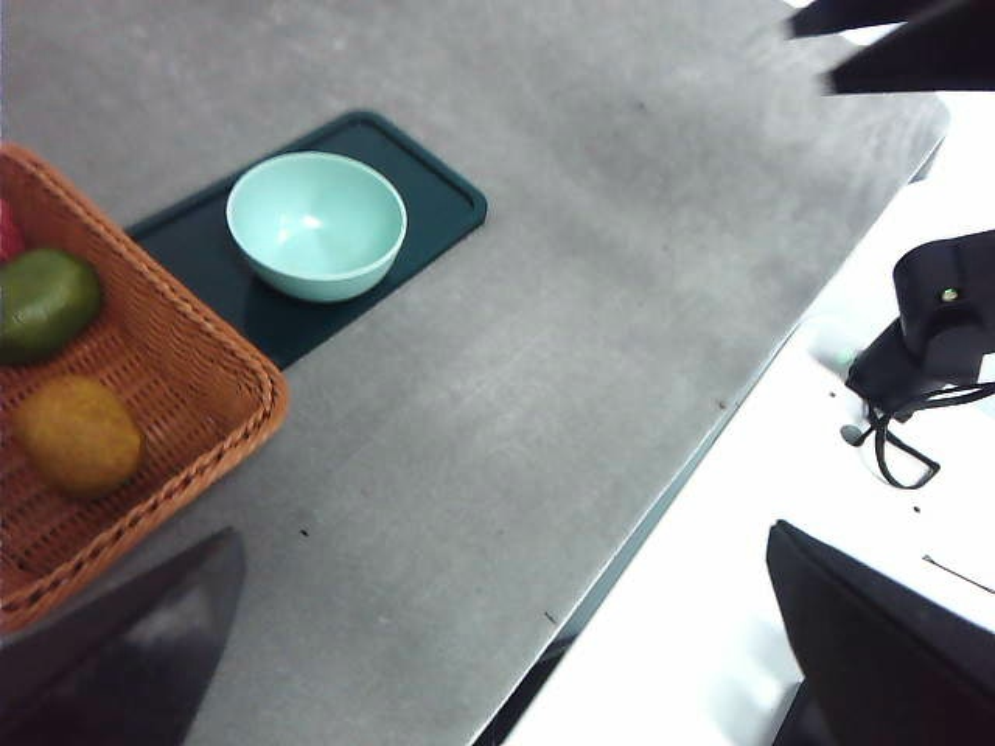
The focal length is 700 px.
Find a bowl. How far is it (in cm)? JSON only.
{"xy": [316, 218], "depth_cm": 55.5}
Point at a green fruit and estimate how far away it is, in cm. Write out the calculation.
Pixel: (50, 288)
Edges: (50, 247), (50, 356)
Span in the image = 356 - 247 = 109 px
True span: about 6.6 cm
Depth = focal length * true span / span in the image = 700 * 6.6 / 109 = 42.4 cm
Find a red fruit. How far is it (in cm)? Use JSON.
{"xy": [11, 241], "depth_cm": 43.3}
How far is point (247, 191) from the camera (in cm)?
50.5
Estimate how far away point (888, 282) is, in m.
0.65
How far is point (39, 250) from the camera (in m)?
0.43
